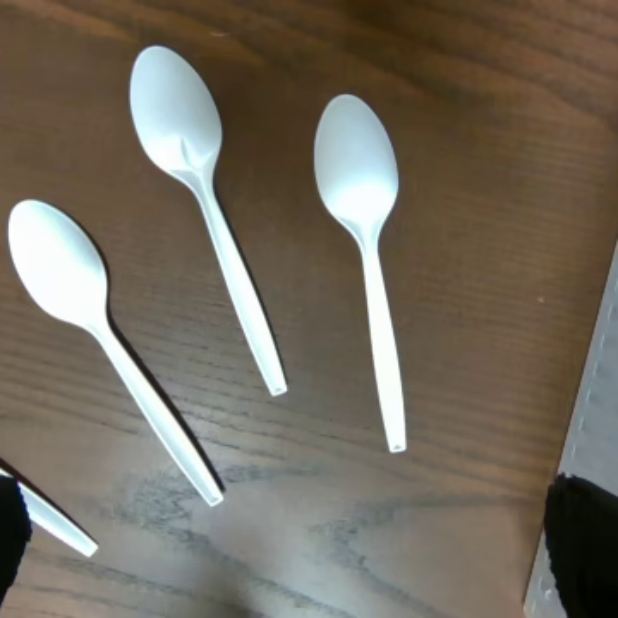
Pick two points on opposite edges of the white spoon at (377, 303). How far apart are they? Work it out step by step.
Physical size ≈ 17.0 cm
Opposite edges: (343, 95), (402, 450)
Apparent size = sqrt((402 - 343)^2 + (450 - 95)^2) = 360 px
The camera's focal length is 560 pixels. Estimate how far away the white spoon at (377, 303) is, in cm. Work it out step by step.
Distance from the camera = focal length * physical size / apparent size = 560 * 17.0 / 360 = 26.4 cm
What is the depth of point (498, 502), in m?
0.278
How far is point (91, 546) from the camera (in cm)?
27.6
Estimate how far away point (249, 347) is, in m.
0.266
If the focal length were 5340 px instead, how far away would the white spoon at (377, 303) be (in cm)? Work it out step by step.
Distance from the camera = focal length * physical size / apparent size = 5340 * 17.0 / 360 = 252.2 cm
